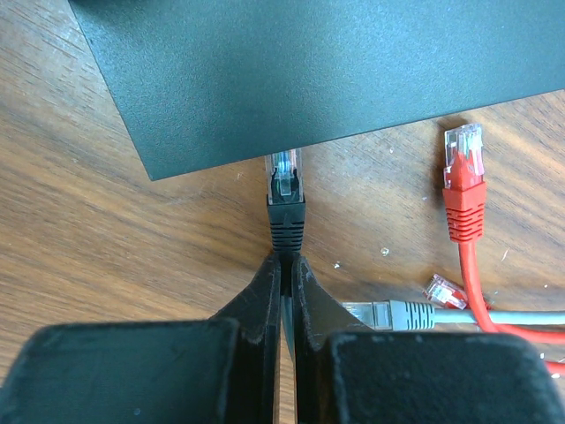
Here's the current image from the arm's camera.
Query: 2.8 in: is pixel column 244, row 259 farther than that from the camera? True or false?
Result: True
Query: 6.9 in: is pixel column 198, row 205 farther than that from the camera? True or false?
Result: False
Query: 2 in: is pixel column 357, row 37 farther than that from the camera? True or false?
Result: True
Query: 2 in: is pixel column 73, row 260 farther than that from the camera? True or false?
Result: True
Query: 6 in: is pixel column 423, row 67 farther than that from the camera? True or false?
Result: False
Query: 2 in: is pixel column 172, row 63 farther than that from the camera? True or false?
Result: True
